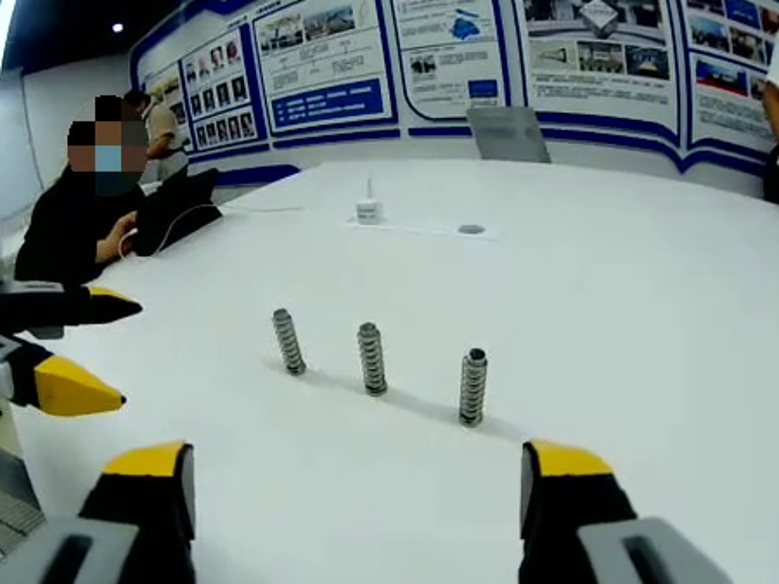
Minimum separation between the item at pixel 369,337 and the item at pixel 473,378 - 6.0 centimeters
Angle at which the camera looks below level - 29 deg
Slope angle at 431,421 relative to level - 0 deg
